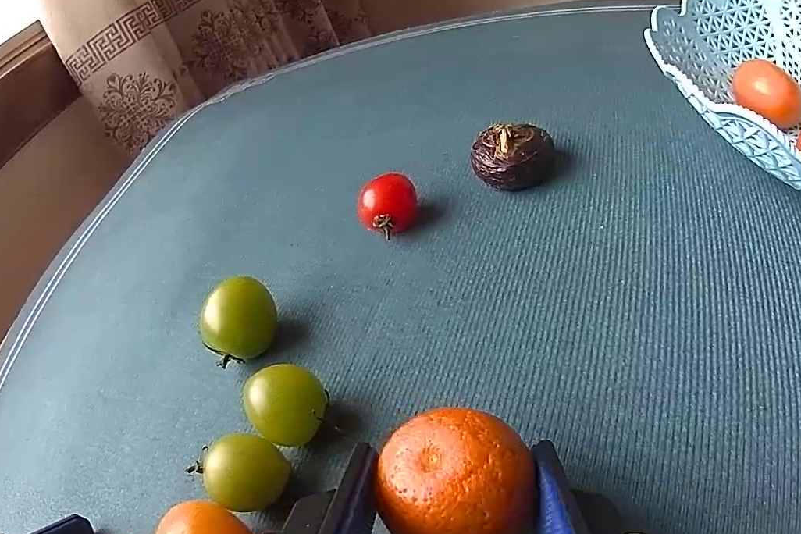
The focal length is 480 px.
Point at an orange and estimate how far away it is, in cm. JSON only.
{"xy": [456, 478], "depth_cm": 10.1}
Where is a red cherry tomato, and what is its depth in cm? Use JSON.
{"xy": [386, 199], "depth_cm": 21.1}
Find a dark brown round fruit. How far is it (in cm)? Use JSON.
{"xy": [512, 157], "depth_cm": 20.6}
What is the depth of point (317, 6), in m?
0.894
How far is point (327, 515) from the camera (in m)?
0.089
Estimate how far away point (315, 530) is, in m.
0.086
